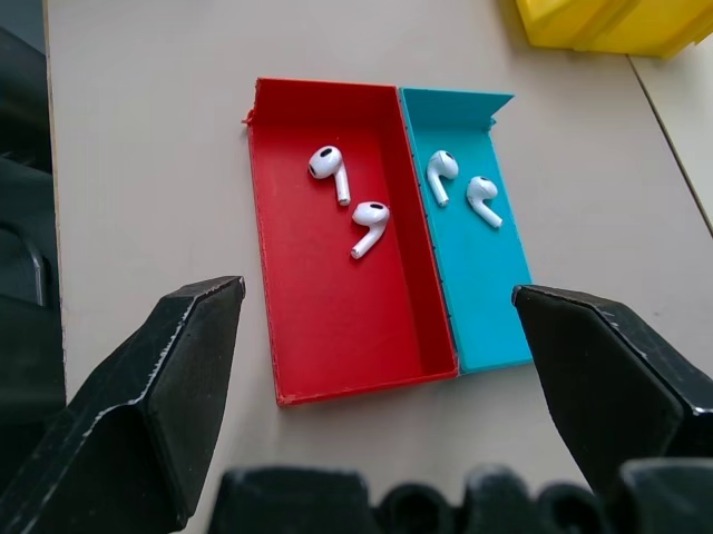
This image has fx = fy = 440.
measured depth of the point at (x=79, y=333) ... 17.9 cm
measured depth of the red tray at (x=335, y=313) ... 20.8 cm
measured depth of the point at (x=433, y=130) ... 25.8 cm
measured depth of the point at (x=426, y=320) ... 20.6 cm
